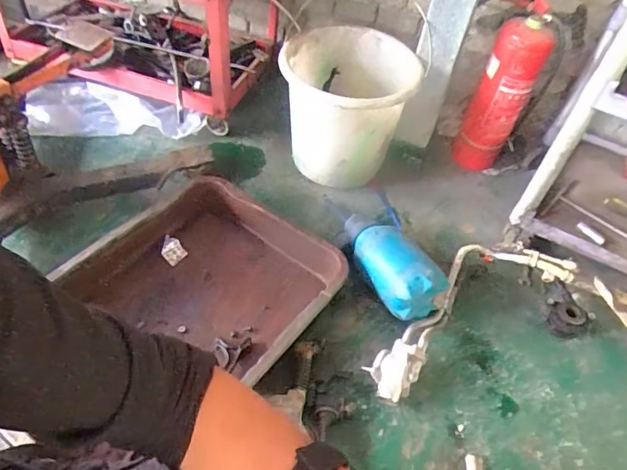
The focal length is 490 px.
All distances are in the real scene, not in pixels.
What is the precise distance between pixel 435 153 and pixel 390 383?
29.66 inches

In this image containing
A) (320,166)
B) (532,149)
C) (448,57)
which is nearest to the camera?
(448,57)

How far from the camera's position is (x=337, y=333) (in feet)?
3.293

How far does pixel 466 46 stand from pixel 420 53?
208 mm

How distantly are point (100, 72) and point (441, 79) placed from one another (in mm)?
859

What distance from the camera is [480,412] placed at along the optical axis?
94.0 cm

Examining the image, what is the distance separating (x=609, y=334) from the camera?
1050 millimetres

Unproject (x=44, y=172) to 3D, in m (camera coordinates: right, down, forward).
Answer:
(-0.598, -0.138, 1.087)

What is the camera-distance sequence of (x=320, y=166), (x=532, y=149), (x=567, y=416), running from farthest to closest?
(x=532, y=149), (x=320, y=166), (x=567, y=416)

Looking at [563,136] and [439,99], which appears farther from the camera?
[439,99]

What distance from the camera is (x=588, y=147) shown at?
1.332m

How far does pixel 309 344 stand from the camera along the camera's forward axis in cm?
99.6

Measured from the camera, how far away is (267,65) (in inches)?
52.66

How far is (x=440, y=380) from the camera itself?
3.209 feet

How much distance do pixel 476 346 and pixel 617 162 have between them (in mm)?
669

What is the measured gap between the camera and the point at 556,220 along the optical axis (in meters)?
1.135

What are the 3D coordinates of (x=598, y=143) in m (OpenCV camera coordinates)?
(0.775, -0.249, 1.331)

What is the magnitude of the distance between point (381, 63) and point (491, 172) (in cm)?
46.5

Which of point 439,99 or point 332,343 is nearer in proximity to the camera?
point 332,343

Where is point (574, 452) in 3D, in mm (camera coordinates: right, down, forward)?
(481, 399, 900)

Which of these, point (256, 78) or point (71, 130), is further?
point (256, 78)

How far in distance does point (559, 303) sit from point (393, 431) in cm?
47.7

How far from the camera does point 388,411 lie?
917mm
